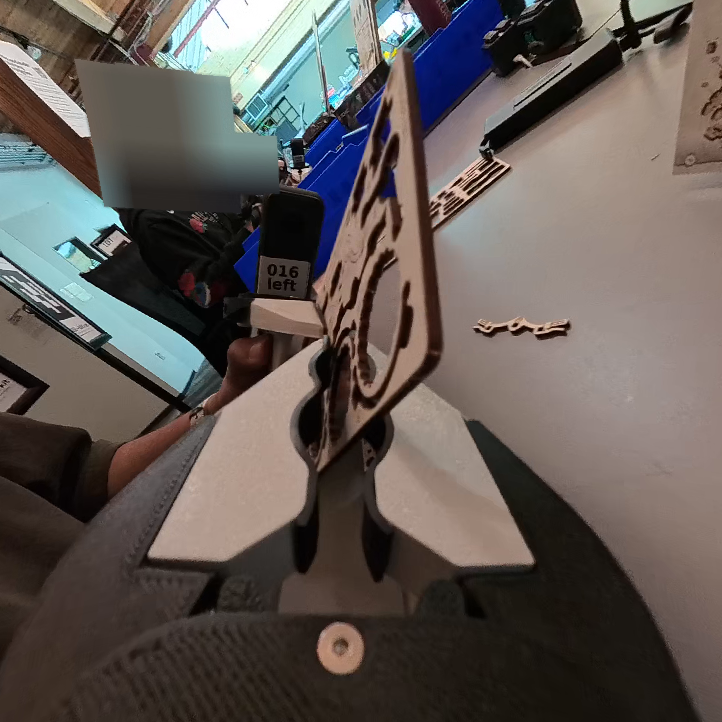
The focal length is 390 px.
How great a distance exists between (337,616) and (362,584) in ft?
0.521

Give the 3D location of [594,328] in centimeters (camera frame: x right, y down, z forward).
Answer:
(11.5, -1.6, 20.2)

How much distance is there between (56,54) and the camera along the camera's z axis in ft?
15.033

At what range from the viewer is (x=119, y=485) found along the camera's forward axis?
364 mm

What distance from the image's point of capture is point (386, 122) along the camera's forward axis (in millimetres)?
116

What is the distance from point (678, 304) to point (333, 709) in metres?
0.208

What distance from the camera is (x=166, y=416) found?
13.775ft

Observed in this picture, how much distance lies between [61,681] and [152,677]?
0.014 m

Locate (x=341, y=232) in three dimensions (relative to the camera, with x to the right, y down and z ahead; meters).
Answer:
(-0.008, -0.051, 0.159)

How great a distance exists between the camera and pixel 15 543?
0.852 feet

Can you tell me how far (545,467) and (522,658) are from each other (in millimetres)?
134

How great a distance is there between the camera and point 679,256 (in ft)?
0.648

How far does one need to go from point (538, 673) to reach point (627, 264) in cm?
22.4

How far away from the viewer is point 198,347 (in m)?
1.310

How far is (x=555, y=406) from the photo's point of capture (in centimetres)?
18.7

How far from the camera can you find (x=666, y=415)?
15.2 cm

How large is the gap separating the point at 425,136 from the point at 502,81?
16.1cm

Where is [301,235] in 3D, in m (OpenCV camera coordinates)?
(-0.046, -0.095, 0.300)
